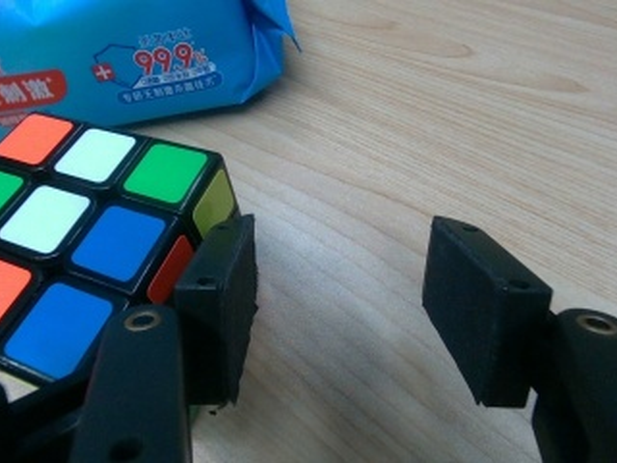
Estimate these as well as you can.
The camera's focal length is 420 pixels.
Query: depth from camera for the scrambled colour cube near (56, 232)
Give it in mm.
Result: Looks like 82 mm.
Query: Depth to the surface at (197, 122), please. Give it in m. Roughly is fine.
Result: Looks like 0.18 m.
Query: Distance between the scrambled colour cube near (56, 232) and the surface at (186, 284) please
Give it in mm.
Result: roughly 37 mm
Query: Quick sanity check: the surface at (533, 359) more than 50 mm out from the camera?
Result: yes
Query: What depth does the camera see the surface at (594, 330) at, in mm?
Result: Close to 65 mm.
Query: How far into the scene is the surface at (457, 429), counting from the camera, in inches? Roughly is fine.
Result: Depth: 4 in.
